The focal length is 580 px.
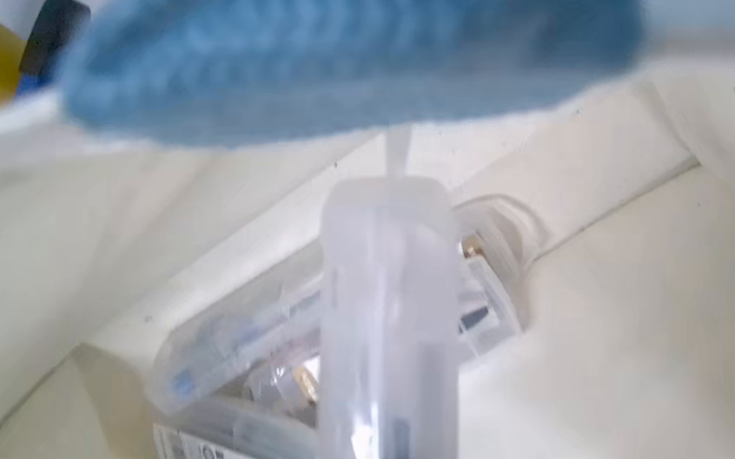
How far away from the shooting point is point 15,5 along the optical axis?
0.603m

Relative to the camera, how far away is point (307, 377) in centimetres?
26.3

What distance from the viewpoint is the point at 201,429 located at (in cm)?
27.4

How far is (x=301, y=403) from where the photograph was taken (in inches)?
10.51
